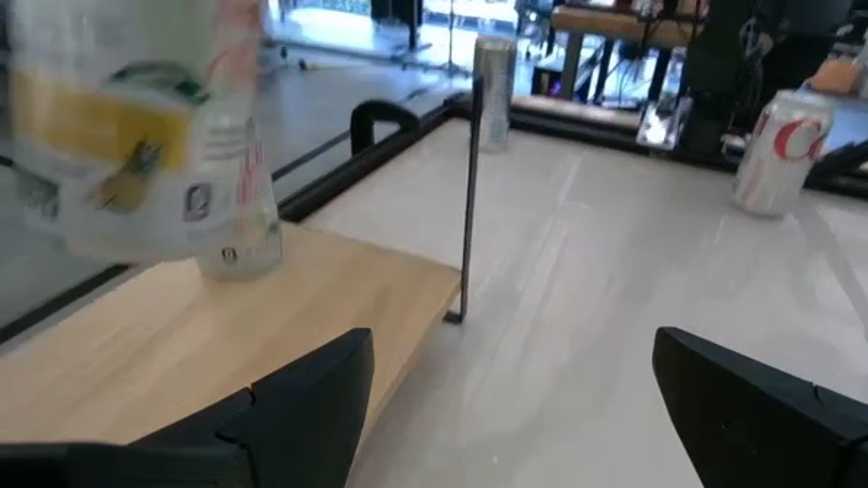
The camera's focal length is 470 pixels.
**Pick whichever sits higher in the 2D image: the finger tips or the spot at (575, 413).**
The finger tips.

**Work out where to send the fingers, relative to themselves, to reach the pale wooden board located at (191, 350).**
16.5 cm to the left, 7.6 cm down, 13.1 cm forward.

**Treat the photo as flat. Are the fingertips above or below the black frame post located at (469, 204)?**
Below.

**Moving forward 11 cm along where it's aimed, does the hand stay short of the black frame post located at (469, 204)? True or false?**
True.

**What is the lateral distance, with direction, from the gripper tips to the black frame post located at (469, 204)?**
1.1 cm to the left.

